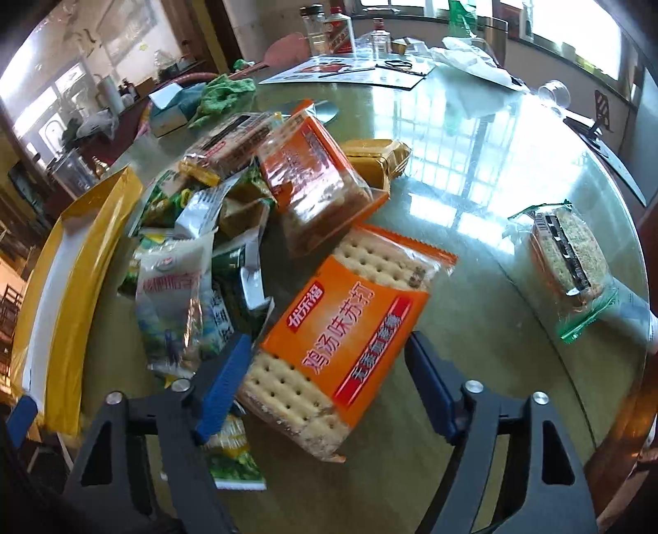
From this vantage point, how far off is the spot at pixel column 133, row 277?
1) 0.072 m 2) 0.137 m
2)
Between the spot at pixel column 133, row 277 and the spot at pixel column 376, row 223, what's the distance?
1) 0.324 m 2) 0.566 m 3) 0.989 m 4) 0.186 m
4)
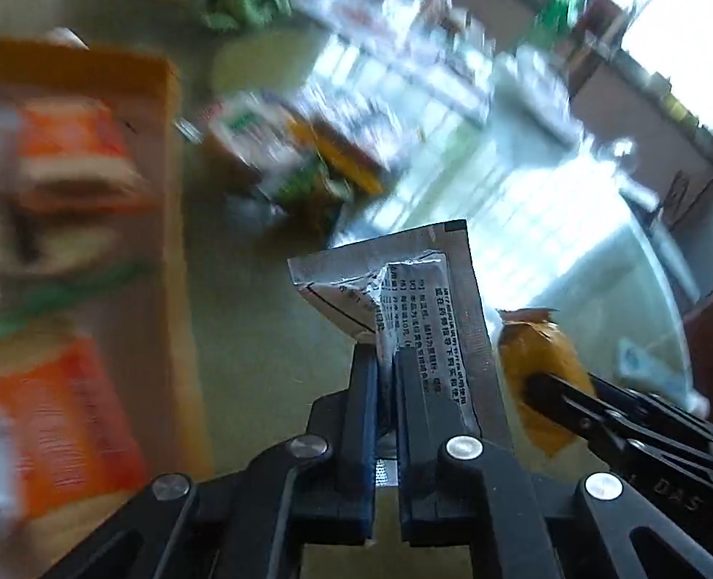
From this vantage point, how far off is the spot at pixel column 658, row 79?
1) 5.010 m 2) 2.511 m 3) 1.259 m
3)
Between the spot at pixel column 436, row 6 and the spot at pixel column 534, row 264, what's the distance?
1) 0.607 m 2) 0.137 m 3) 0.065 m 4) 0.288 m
1)
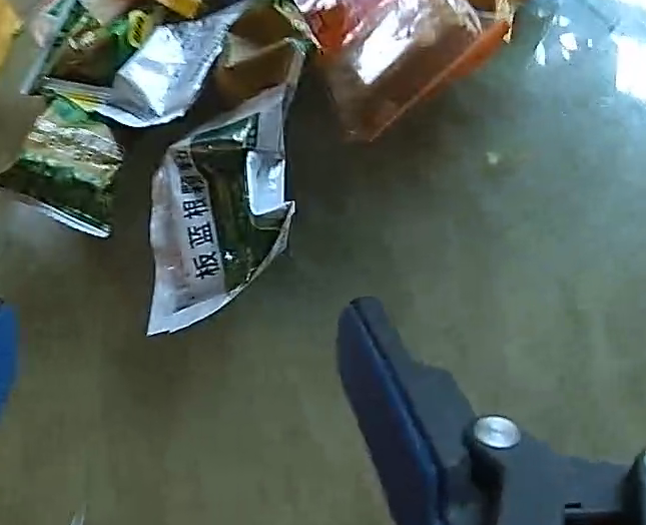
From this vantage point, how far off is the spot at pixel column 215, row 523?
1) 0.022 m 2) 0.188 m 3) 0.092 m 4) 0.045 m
2)
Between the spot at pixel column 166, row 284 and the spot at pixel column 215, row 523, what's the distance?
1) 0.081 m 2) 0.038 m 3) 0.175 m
1)
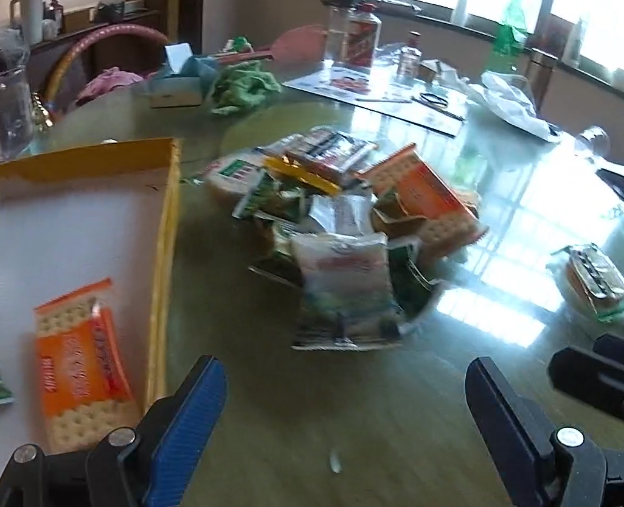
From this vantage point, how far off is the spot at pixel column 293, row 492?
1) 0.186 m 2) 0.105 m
1)
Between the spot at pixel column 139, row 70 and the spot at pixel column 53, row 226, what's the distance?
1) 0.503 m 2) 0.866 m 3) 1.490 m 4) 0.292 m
3)
